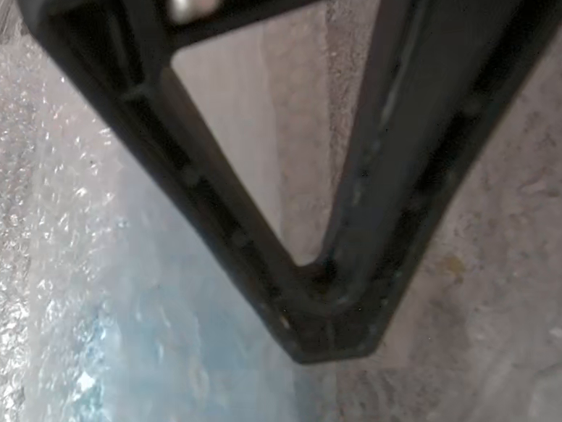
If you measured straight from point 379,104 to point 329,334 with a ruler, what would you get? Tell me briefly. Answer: approx 3.7 cm
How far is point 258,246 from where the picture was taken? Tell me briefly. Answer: Looks like 8.3 cm.
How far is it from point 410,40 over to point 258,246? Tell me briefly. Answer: Just about 3.2 cm.
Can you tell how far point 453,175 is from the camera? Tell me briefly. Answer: Its depth is about 7.9 cm.
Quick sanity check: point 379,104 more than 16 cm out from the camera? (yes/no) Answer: no
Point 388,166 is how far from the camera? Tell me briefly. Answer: 8.1 cm or so.
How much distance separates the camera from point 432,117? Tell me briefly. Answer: About 7.5 cm.
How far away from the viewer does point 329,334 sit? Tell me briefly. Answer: 9.4 cm or so.
